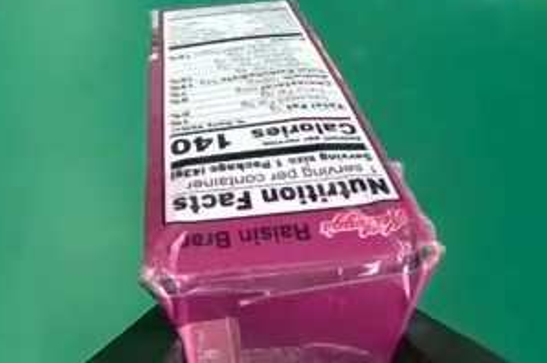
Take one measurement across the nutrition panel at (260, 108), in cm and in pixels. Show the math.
Actual size ≈ 3.3 cm
Edges: (163, 118), (347, 100)
Size in pixels = √((347 - 163)² + (118 - 100)²) = 185 px
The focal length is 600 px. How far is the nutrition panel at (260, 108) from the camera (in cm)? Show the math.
Distance from the camera = focal length × actual size / size in pixels = 600 × 3.3 / 185 = 10.7 cm
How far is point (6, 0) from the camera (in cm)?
28.0
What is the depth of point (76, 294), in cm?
26.9
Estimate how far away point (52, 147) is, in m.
0.28
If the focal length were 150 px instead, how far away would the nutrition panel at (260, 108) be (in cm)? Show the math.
Distance from the camera = focal length × actual size / size in pixels = 150 × 3.3 / 185 = 2.7 cm
